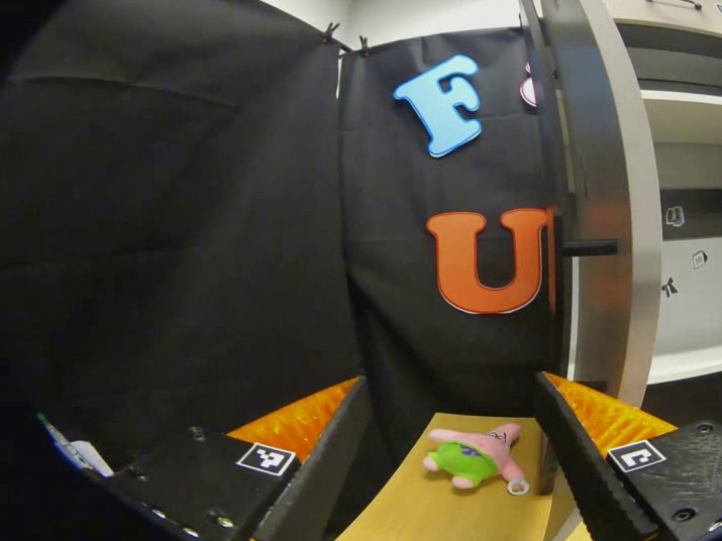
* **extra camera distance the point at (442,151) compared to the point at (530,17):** 48.6 cm
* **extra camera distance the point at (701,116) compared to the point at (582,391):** 8.0 cm
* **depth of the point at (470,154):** 67.0 cm
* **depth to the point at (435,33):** 67.2 cm
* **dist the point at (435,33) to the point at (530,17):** 63.3 cm
